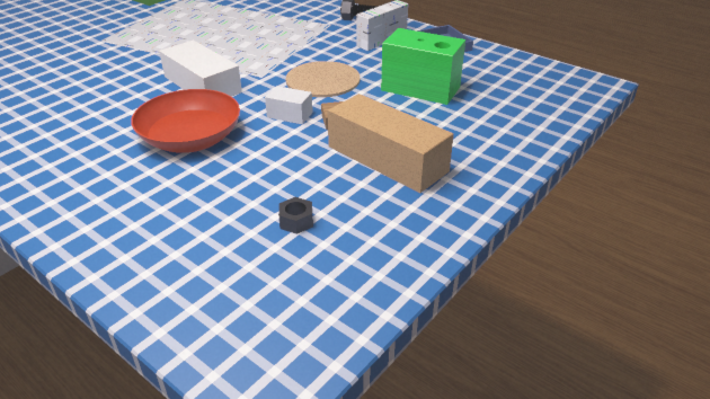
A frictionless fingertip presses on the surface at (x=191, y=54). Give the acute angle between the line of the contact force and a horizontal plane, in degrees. ~90°
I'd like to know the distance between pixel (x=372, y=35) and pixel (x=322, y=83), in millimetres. ~141 millimeters
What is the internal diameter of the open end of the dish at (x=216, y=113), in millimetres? ~120 millimeters
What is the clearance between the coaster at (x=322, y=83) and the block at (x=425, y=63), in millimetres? ~34 millimeters
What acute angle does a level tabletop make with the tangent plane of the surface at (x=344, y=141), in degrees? ~90°
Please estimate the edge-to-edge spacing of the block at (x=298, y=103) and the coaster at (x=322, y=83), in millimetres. ~38 millimeters
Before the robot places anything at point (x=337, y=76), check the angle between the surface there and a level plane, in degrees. ~0°
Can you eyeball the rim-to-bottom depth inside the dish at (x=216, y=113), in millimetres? ~21 millimeters
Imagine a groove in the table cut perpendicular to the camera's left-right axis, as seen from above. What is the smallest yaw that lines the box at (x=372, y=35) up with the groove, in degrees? ~45°
